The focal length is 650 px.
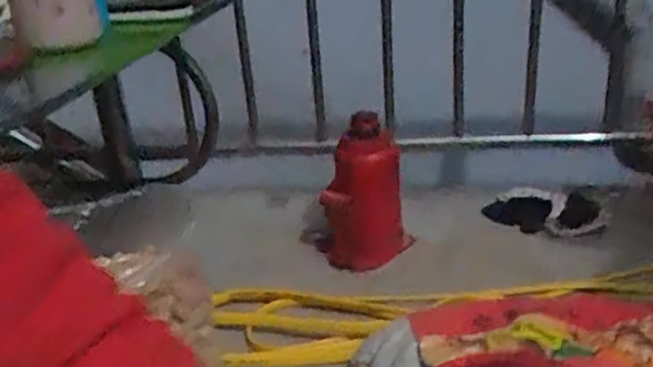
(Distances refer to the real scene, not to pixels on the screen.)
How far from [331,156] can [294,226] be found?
146 mm

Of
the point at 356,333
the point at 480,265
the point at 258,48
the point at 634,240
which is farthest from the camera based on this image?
the point at 258,48

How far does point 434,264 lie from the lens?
1200 mm

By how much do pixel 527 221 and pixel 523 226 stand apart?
0.012m

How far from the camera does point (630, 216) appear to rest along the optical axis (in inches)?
41.07

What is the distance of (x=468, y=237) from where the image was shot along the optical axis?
3.871 ft

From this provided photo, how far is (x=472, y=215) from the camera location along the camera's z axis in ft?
3.917

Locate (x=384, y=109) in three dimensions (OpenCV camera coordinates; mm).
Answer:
(102, -132, 1153)

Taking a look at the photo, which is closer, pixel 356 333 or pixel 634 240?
pixel 356 333

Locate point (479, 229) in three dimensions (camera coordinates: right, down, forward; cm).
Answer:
(27.4, 8.3, 116.8)

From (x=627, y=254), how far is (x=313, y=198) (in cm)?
51.5

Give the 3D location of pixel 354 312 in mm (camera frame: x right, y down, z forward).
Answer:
(39, 182, 916)

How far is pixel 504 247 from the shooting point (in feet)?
3.767

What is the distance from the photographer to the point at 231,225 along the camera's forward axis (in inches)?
48.46

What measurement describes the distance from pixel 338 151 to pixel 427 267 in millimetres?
282

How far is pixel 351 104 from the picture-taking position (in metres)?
1.104

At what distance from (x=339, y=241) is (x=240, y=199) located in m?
0.216

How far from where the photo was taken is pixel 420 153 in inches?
51.90

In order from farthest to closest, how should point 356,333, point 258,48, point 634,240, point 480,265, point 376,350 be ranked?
1. point 258,48
2. point 480,265
3. point 634,240
4. point 356,333
5. point 376,350

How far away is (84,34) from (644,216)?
0.853 meters

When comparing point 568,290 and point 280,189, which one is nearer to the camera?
point 568,290

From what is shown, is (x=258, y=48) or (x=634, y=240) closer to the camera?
(x=634, y=240)

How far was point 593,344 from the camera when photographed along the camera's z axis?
60.3 centimetres
